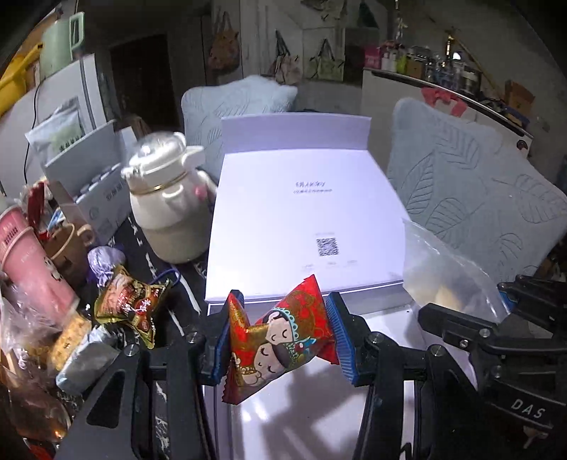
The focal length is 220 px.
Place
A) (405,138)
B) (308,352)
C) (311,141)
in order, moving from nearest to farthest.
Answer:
(308,352), (311,141), (405,138)

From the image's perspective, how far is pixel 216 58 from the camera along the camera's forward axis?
1.36m

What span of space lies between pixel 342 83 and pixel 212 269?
6.531 ft

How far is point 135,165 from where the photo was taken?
0.577 feet

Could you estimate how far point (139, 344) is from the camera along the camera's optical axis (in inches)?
7.46

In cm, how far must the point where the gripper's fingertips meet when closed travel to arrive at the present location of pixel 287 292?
4.7

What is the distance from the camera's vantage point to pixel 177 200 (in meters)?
0.21

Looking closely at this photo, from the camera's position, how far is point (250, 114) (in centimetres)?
26.5

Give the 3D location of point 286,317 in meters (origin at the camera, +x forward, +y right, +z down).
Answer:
(0.090, 0.001, 0.034)

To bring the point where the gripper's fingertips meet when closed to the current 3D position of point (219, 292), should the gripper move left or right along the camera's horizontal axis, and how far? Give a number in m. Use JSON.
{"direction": "left", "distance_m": 0.053}

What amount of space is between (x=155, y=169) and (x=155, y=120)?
3.48 meters

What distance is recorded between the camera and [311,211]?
227mm

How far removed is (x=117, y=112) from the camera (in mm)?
2075

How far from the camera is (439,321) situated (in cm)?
9.4

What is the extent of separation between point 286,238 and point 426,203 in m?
0.31

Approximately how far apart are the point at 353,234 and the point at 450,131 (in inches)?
12.84

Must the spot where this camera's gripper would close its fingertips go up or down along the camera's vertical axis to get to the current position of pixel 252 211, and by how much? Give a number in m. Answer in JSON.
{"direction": "up", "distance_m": 0.064}

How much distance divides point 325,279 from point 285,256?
41mm

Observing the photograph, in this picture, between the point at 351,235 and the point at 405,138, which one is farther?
the point at 405,138

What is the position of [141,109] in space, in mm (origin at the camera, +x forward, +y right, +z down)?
(2309, -2114, -1953)

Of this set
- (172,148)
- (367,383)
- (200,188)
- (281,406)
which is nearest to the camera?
(367,383)

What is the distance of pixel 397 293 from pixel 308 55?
7.266 ft

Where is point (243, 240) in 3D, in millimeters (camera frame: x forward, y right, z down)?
(206, -37, 1)

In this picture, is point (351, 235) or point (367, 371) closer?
point (367, 371)

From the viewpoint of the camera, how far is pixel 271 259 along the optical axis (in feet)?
0.64

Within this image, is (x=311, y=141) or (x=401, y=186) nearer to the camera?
(x=311, y=141)

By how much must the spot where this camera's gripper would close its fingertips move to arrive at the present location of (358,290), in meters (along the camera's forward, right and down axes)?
(0.048, 0.067, 0.010)
